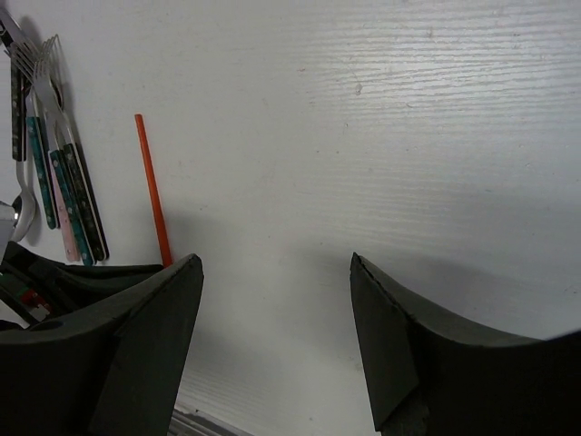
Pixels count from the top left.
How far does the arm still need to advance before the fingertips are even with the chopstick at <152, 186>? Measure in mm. About 135 mm, forward only.
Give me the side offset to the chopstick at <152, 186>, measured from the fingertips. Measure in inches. For the chopstick at <152, 186>: 4.5 in to the left.
